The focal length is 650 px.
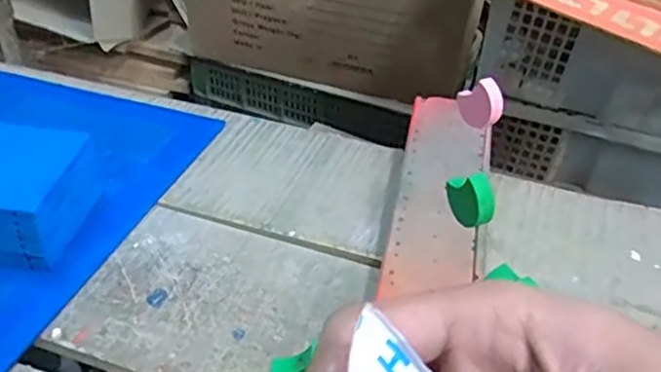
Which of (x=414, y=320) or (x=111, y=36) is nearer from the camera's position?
(x=414, y=320)

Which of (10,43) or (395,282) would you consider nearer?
(395,282)

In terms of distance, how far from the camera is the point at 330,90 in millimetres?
1407

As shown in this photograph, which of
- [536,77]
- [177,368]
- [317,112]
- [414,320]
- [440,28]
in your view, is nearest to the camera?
[414,320]

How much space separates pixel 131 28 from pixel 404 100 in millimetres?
675

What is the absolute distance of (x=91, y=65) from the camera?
1673mm

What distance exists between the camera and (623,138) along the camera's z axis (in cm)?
83.5

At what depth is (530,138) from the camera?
2.933 feet

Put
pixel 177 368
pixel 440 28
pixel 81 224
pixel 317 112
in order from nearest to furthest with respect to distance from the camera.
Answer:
pixel 177 368 < pixel 81 224 < pixel 440 28 < pixel 317 112

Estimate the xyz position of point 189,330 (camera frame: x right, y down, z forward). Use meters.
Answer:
(-0.116, 0.120, 0.541)

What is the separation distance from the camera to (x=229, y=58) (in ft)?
4.746

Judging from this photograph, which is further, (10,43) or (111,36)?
(111,36)

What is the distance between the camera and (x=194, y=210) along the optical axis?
650 mm

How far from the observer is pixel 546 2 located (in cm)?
73.0

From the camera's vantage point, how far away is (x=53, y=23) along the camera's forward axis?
149.0 centimetres

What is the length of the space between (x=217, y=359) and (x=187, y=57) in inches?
44.27

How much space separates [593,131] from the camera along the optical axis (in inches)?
33.38

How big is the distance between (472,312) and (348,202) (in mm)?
493

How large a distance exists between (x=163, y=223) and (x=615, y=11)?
542 mm

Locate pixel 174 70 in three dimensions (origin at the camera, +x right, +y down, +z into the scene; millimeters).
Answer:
(-385, -286, 1620)

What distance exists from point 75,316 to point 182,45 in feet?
3.419

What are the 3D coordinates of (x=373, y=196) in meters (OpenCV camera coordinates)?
(0.044, 0.010, 0.671)

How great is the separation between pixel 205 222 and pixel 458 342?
0.493 metres
